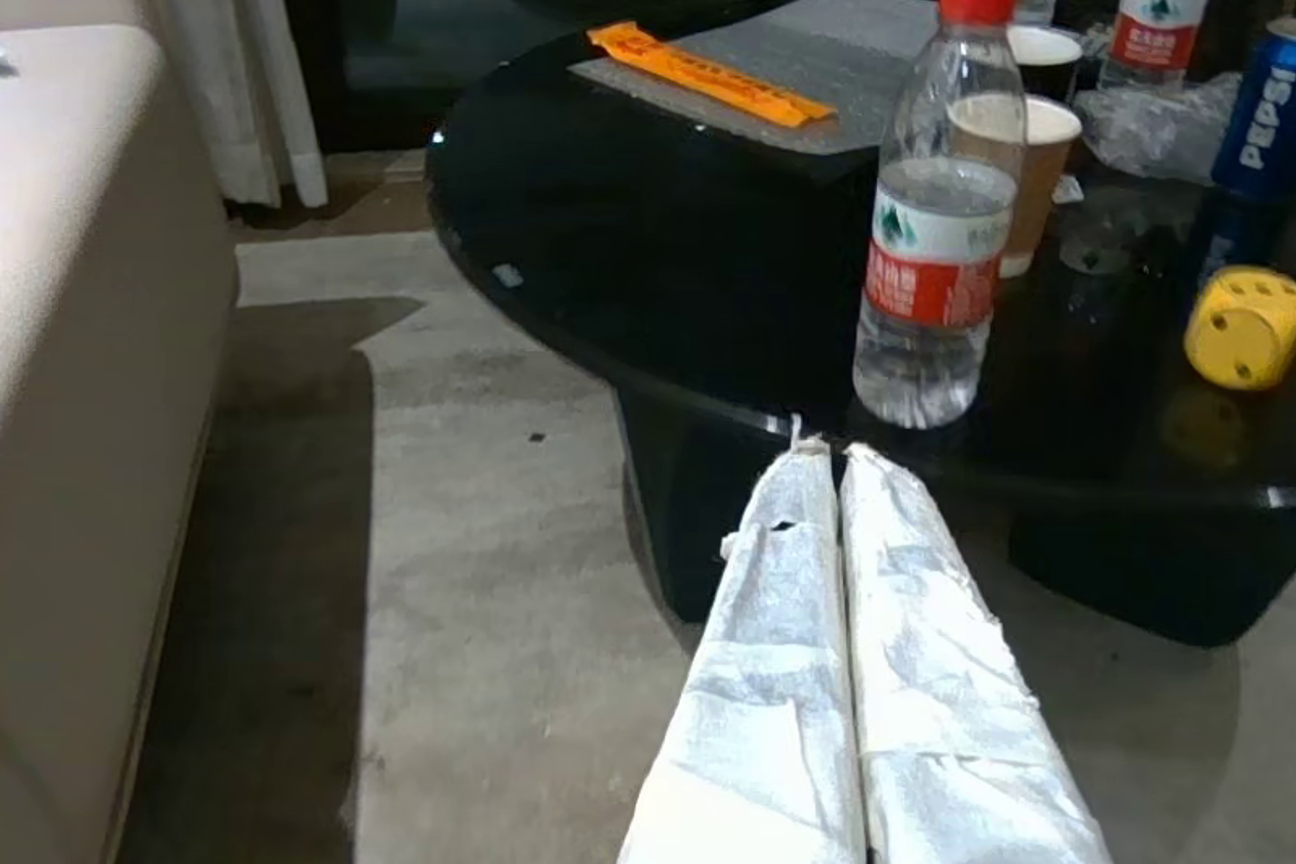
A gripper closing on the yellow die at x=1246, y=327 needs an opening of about 5.8 centimetres.
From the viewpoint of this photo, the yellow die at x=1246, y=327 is 56.4 centimetres away.
